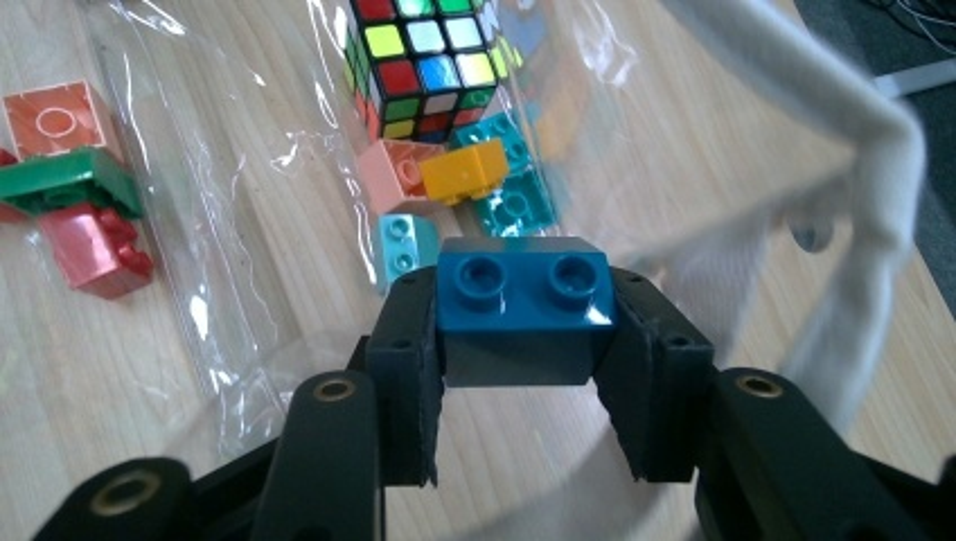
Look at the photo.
Actual length of the yellow brick @ <463, 174>, please.
A) 6 mm
B) 40 mm
C) 21 mm
D) 11 mm
B) 40 mm
Does the yellow brick @ <463, 174> measure wider than 50 mm across?
A) Yes
B) No
B) No
Of the yellow brick @ <463, 174> and the blue brick @ <526, 289>, which lies nearer to the camera?
A) the blue brick
B) the yellow brick
A) the blue brick
So how far away from us is the cube @ <420, 68> in this picture?
A) 213 mm
B) 124 mm
A) 213 mm
Give me the depth of the green brick @ <48, 183>.
A) 121 mm
B) 256 mm
C) 176 mm
C) 176 mm
